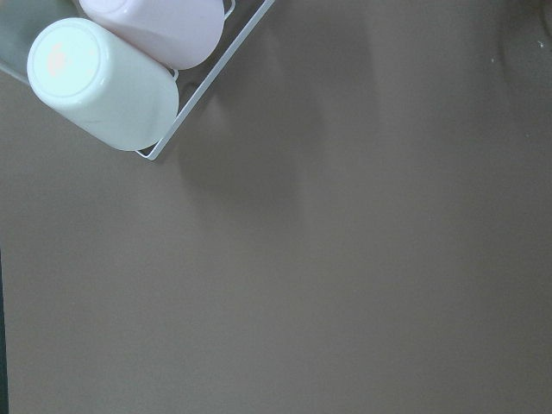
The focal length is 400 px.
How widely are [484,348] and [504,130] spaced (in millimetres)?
196

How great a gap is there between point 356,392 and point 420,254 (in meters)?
0.14

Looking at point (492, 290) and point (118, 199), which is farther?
point (118, 199)

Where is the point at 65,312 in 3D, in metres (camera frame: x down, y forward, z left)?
(0.100, 0.388, 0.204)

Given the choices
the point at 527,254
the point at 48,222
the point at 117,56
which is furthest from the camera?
the point at 48,222

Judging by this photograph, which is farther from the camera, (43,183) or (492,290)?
(43,183)

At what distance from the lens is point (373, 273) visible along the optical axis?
367 millimetres

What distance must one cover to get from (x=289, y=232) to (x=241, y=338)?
0.11 m

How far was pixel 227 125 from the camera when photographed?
388 mm

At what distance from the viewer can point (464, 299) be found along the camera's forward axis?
1.177 feet

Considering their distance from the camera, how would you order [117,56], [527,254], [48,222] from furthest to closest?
[48,222]
[527,254]
[117,56]

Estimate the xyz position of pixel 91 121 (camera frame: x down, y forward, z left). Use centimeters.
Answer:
(-5.8, 26.2, 12.1)

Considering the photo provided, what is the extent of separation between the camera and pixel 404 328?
361mm

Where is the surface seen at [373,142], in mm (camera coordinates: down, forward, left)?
(-62, 374, -91)

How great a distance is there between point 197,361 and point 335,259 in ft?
0.53

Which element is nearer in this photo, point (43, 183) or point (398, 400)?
point (398, 400)

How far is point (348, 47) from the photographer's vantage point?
1.254ft

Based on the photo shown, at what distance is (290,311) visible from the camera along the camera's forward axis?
37.1 cm

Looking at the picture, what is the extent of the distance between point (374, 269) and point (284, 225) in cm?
9.2

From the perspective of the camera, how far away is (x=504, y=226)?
1.180 ft

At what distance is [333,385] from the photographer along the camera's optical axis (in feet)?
1.19

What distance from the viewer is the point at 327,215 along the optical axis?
1.227 ft

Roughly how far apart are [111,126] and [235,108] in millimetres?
143
